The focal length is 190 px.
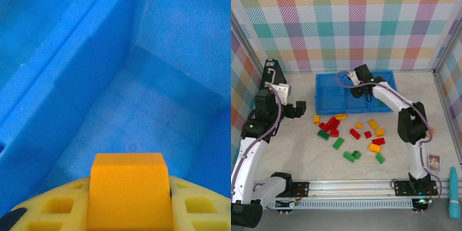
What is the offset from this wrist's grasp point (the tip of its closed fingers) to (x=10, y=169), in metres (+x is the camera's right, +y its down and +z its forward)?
(-0.070, -0.002, 0.025)

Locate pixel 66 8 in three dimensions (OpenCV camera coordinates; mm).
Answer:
(-61, -135, 240)

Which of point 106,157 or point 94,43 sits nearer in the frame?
point 106,157

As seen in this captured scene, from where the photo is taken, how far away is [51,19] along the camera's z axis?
0.236 metres

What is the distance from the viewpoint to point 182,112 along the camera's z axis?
21.8 centimetres

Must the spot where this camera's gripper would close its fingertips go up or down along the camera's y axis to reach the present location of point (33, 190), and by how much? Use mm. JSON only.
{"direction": "down", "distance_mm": 36}

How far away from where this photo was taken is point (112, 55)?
17.7cm

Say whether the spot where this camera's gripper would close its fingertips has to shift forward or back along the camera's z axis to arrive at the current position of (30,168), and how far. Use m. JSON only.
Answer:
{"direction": "forward", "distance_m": 0.054}

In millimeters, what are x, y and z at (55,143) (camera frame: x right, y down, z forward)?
(-53, 25, 170)

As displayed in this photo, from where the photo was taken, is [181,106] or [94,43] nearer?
[94,43]

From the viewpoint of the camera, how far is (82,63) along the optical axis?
5.04 inches

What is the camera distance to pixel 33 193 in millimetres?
187

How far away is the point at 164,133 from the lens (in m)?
0.213

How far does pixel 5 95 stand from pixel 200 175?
169 millimetres

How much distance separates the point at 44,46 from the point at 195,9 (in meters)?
0.118

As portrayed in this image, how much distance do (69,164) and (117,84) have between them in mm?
103

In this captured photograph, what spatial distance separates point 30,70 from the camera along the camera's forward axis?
10.9 centimetres

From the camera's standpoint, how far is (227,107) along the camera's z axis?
0.645 feet

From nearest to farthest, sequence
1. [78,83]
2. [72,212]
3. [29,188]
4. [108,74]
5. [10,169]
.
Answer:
1. [72,212]
2. [10,169]
3. [78,83]
4. [29,188]
5. [108,74]

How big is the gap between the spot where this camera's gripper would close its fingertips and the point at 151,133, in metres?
0.126

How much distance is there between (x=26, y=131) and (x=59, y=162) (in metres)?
0.104

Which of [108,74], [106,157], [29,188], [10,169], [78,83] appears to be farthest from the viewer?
[108,74]

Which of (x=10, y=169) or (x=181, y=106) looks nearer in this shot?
(x=10, y=169)

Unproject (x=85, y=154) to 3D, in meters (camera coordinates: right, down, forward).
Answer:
(-0.032, 0.042, 0.207)

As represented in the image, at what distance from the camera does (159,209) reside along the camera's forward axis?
0.061 m

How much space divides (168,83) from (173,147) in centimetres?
7.7

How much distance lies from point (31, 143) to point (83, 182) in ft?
0.193
